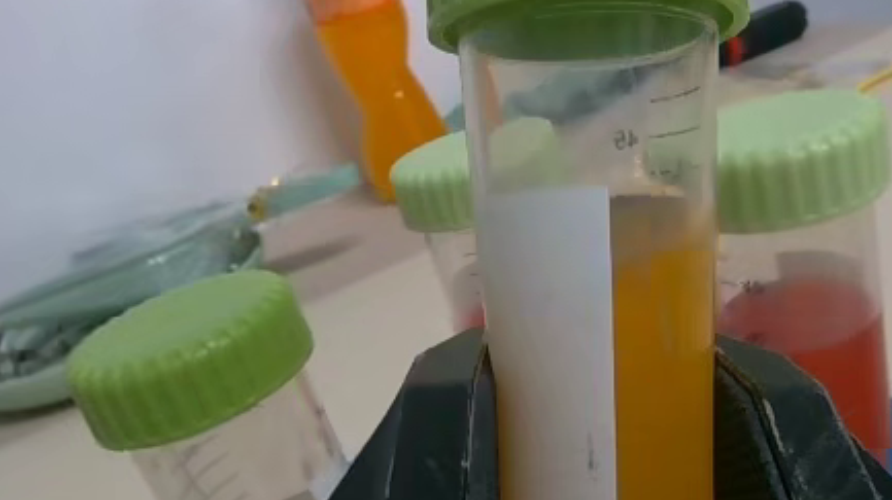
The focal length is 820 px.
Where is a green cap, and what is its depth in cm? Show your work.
Position in the image: (192, 356)
Edge pixels: (83, 412), (295, 306)
Size in pixels = sqrt((295 - 83)^2 + (412 - 306)^2) = 237 px
Physical size ≈ 3.4 cm
Distance from the camera = focal length * physical size / size in pixels = 820 * 3.4 / 237 = 11.8 cm
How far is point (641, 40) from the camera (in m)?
0.076
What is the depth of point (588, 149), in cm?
7.6
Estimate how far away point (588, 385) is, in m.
0.078
